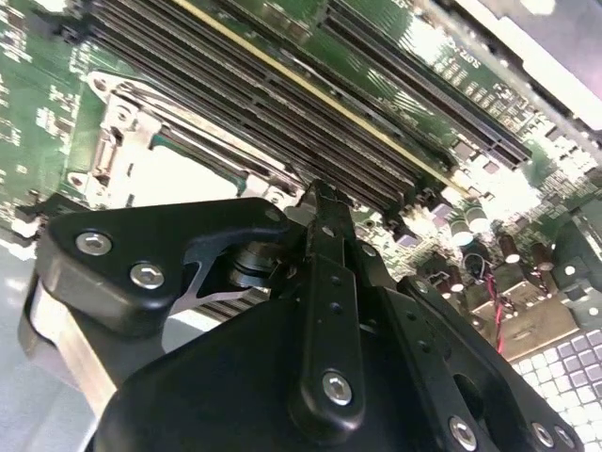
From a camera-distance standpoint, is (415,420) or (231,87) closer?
(415,420)

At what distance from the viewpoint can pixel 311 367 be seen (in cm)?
6.4

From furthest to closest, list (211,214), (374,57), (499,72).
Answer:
(374,57) → (211,214) → (499,72)

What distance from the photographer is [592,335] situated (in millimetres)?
148

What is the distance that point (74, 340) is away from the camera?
0.220ft

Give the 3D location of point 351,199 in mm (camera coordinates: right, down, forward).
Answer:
(23, -11, 166)

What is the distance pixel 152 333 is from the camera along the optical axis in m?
0.071

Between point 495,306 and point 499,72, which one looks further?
point 495,306

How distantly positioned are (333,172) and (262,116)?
37mm

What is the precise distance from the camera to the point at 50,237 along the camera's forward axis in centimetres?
6.7

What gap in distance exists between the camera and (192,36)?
0.412 ft

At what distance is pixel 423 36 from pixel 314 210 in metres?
0.068

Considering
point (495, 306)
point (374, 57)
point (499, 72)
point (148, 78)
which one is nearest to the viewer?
point (499, 72)

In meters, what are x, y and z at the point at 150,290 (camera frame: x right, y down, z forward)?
(-0.027, 0.012, 0.068)

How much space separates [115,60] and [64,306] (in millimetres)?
106

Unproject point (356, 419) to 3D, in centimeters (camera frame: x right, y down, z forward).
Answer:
(0.9, 3.1, 6.0)

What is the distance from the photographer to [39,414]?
0.168 meters

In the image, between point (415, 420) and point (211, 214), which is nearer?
point (415, 420)

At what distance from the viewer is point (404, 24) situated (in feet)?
0.388

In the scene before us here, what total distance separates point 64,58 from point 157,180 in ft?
0.183

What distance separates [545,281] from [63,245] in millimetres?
189

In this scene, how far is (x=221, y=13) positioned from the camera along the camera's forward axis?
12.1cm

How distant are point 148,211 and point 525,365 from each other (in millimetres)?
171
